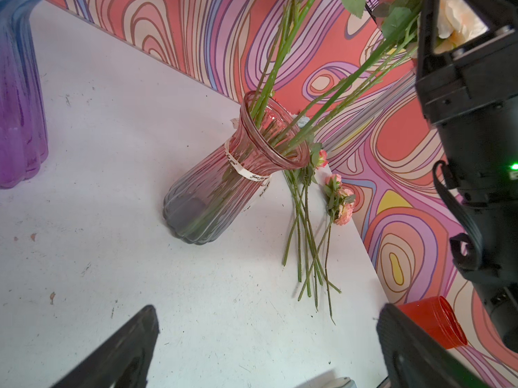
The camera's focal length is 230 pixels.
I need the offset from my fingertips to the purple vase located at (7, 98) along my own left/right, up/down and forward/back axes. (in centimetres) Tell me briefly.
About 21.2 cm to the left, 6.5 cm up and 14.0 cm forward.
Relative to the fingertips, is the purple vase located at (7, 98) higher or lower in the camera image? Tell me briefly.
The purple vase located at (7, 98) is higher in the camera image.
